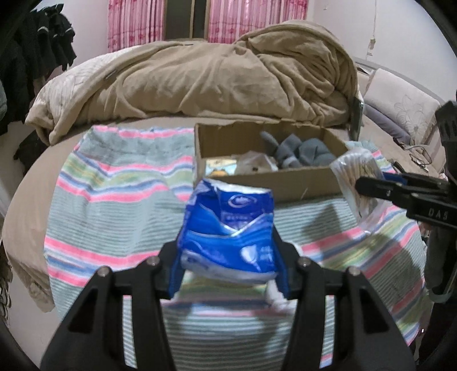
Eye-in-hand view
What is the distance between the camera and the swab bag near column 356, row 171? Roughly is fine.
The swab bag near column 356, row 171 has a depth from the camera of 5 in.
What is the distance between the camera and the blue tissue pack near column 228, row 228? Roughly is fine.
The blue tissue pack near column 228, row 228 has a depth from the camera of 4 in.
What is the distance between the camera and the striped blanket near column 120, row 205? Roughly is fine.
The striped blanket near column 120, row 205 has a depth from the camera of 9 in.
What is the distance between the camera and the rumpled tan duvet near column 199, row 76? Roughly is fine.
The rumpled tan duvet near column 199, row 76 has a depth from the camera of 17 in.
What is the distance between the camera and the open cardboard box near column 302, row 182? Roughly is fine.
The open cardboard box near column 302, row 182 has a depth from the camera of 8 in.
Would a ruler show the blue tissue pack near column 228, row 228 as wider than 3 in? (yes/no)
No
